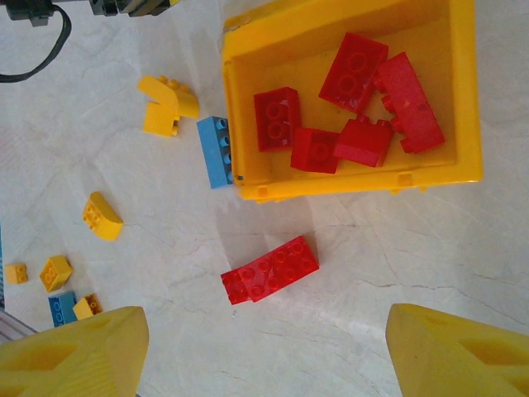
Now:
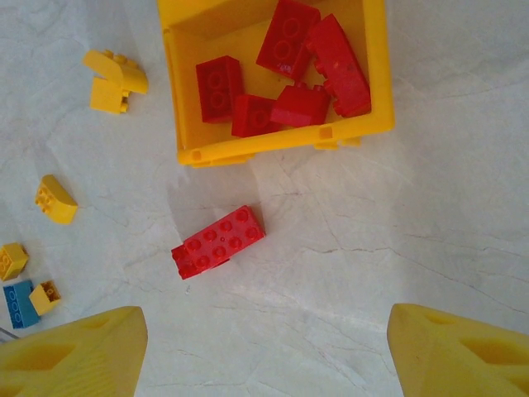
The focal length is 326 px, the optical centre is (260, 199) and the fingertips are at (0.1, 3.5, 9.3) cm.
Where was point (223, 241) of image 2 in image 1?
[277, 272]
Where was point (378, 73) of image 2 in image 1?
[466, 121]
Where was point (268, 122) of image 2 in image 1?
[330, 156]
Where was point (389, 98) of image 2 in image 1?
[478, 147]
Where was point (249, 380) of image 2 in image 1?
out of view
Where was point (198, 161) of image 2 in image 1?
[264, 198]
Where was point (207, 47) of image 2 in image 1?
[263, 75]
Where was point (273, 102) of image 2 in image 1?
[336, 135]
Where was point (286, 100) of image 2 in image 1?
[350, 135]
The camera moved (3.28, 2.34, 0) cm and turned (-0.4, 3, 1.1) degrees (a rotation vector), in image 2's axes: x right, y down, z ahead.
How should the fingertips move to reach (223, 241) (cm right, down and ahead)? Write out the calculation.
Match in image 1: (277, 272)
Lens distortion: small
Corrected for the turn = (277, 272) rotated by (0.4, -3, -1.1) degrees = (261, 269)
Shift in x = 261 - 223 = 38 px
Pixels from centre = 261 - 260 = 1 px
Depth = (focal length * move right - pixels from centre * move ahead) / shift = (326 * 3.28 - 1 * 0) / 38 = (1069.28 - 0) / 38 = 1069.28 / 38 = 28.1 cm
Right of the camera = (x - centre x) * depth / focal length = (223 - 260) * 28.1 / 326 = -3.2 cm
Down from the camera = (y - centre y) * depth / focal length = (241 - 199) * 28.1 / 326 = 3.6 cm
From the fingertips = (right, down, depth) - fingertips = (-3.2, 3.6, 28.1) - (0.1, 3.5, 9.3) = (-3.3, 0.1, 18.8) cm
Is that point where the fingertips would close? no
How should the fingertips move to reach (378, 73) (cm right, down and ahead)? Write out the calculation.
Match in image 1: (466, 121)
Lens distortion: small
Corrected for the turn = (466, 121) rotated by (0.4, -3, -1.1) degrees = (442, 117)
Shift in x = 442 - 378 = 64 px
Pixels from centre = 442 - 260 = 182 px
Depth = (focal length * move right - pixels from centre * move ahead) / shift = (326 * 3.28 - 182 * 0) / 64 = (1069.28 - 0) / 64 = 1069.28 / 64 = 16.7 cm
Right of the camera = (x - centre x) * depth / focal length = (378 - 260) * 16.7 / 326 = 6.0 cm
Down from the camera = (y - centre y) * depth / focal length = (73 - 199) * 16.7 / 326 = -6.5 cm
From the fingertips = (right, down, depth) - fingertips = (6.0, -6.5, 16.7) - (0.1, 3.5, 9.3) = (5.9, -10.0, 7.4) cm
Is that point where the fingertips would close? no
